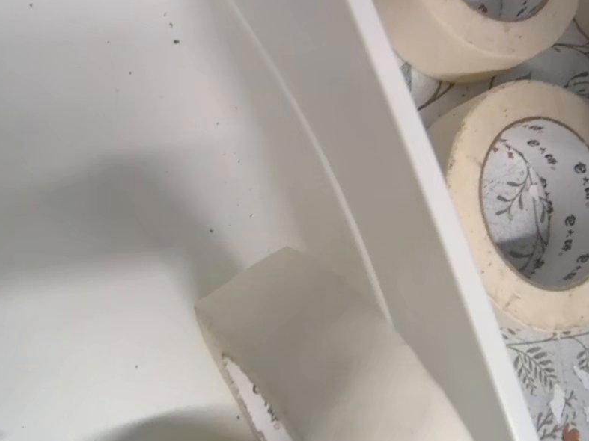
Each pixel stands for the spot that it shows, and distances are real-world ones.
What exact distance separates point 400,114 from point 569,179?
6.44 inches

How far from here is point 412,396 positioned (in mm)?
131

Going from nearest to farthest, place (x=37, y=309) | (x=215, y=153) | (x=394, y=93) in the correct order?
1. (x=394, y=93)
2. (x=37, y=309)
3. (x=215, y=153)

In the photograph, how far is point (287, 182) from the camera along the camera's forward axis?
23.6 cm

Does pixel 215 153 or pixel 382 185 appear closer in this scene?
pixel 382 185

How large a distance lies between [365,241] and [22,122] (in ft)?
0.496

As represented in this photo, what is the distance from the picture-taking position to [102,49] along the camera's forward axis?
21.8 centimetres

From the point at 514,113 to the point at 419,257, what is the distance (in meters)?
0.118

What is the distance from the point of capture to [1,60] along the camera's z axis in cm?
20.1

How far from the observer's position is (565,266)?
280mm

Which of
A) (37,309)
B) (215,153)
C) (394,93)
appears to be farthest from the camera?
(215,153)

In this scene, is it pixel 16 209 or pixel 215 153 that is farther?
pixel 215 153

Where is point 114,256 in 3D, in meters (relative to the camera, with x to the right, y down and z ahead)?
(-0.079, 0.014, 0.211)

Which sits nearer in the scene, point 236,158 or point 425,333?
point 425,333

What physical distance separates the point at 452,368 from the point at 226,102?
0.471 ft

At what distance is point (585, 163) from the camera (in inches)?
11.02

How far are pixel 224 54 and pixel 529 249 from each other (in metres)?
0.193

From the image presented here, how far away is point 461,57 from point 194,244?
6.37 inches

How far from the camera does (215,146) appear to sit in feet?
0.767

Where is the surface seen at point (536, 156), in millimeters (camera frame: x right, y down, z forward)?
(131, -34, 299)

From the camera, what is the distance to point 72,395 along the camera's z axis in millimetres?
199

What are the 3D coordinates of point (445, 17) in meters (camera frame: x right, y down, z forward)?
(0.071, -0.092, 0.253)

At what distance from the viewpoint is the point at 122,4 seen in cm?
22.4
